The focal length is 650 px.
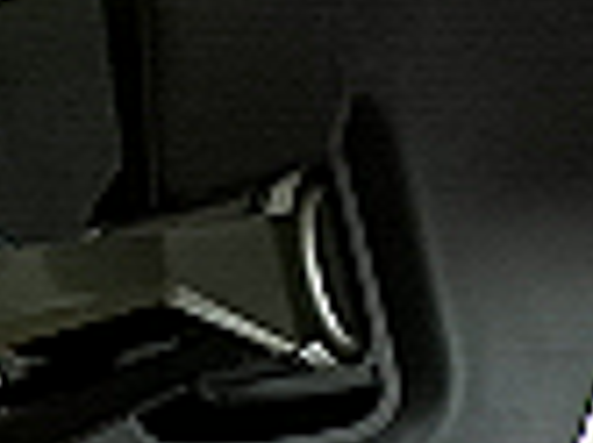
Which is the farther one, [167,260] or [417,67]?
[417,67]

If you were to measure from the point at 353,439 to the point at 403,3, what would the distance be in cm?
28.3

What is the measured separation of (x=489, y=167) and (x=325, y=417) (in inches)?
7.53

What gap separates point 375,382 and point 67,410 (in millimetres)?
209

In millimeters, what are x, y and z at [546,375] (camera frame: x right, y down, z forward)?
(150, 93, 373)

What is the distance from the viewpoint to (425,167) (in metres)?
0.406

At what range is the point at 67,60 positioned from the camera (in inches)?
22.09

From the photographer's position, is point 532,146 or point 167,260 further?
point 532,146

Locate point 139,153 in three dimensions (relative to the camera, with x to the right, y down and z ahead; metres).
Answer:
(-0.124, -0.055, 0.540)

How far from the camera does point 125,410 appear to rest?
29.2 centimetres

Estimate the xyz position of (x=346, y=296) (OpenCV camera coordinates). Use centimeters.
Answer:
(3.0, 4.4, 38.0)

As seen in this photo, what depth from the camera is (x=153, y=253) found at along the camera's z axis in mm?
292

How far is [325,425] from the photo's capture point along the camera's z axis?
41.1cm

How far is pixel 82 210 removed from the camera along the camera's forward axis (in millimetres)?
546

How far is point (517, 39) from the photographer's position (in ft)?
1.285

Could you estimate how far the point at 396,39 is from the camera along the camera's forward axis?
421 millimetres

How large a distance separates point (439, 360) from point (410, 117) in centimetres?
15.6

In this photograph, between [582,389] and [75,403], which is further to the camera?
[582,389]

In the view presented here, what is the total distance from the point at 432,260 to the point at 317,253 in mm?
82

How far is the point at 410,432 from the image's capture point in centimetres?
39.6

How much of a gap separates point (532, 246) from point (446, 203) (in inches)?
2.33
